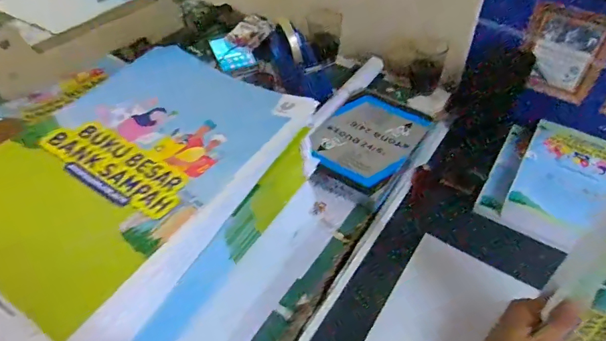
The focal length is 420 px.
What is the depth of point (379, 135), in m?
0.630
